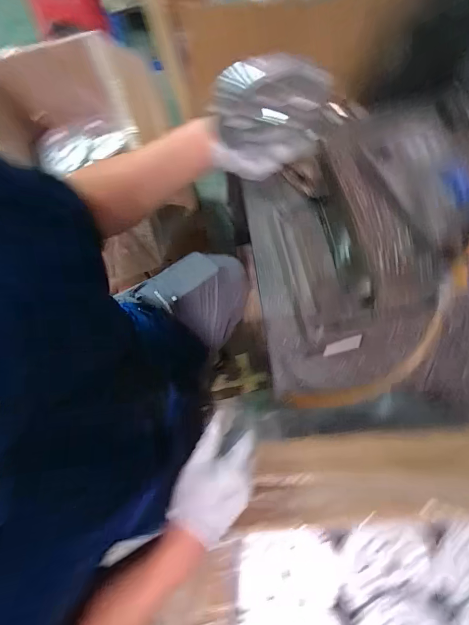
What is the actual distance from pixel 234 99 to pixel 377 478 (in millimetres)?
517

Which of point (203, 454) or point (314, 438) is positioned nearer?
point (203, 454)

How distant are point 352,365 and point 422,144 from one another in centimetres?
42.3

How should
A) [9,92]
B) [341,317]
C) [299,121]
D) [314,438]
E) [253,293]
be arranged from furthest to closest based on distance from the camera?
1. [253,293]
2. [9,92]
3. [341,317]
4. [314,438]
5. [299,121]

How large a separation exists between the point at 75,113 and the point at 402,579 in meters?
1.163

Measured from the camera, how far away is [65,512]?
0.384 meters

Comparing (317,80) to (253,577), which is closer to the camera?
(317,80)

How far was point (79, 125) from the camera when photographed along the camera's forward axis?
2.828ft

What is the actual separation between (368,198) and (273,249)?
32.5 centimetres

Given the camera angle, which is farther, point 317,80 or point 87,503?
point 87,503

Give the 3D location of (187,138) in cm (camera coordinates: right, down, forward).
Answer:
(-6.1, -22.6, 42.3)

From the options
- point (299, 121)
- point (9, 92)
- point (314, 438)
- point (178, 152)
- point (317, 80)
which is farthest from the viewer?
point (9, 92)

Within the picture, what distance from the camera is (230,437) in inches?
14.98

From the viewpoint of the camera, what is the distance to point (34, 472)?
1.314 feet

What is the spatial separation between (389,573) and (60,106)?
116.5 cm

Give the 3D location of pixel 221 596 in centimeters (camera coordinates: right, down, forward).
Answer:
(-1.6, 34.4, 39.4)

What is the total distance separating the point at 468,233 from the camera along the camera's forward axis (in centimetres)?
35.6

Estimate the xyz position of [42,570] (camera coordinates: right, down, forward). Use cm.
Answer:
(-19.9, 26.8, 33.8)

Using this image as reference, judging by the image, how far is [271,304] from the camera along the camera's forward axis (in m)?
0.732

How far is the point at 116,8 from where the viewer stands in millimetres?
1401

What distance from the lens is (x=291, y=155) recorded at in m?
0.434

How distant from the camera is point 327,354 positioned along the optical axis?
68.5cm

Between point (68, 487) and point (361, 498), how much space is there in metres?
0.383
